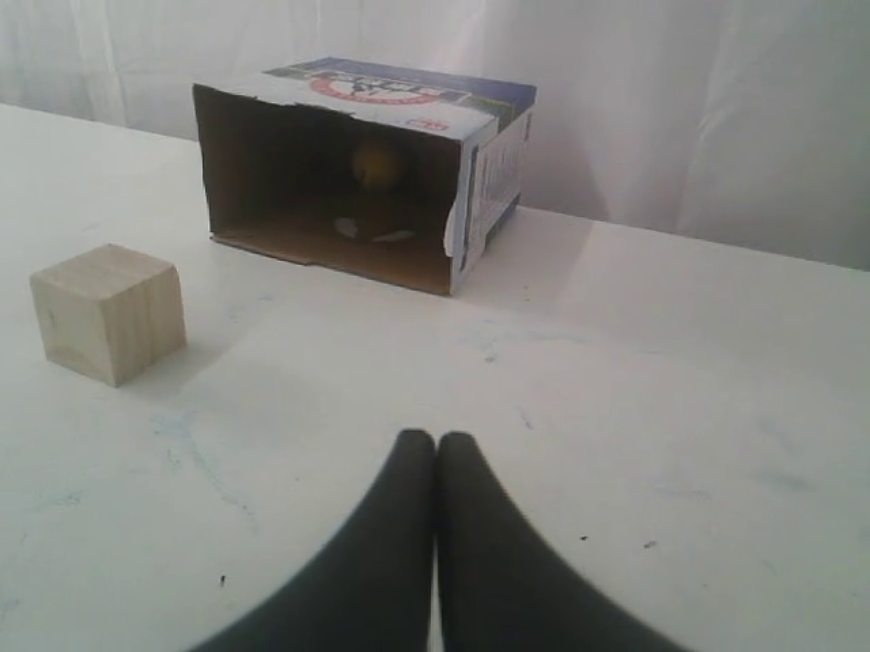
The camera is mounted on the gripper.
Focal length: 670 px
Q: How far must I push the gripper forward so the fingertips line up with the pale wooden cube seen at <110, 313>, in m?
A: Roughly 0.280 metres.
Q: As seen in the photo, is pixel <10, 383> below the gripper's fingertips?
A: No.
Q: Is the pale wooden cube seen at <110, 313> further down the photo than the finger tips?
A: No.
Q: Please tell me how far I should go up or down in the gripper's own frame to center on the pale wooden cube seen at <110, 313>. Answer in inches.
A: It's 3.1 inches down.
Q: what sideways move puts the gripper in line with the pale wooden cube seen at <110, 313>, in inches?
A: Around 7.5 inches left.
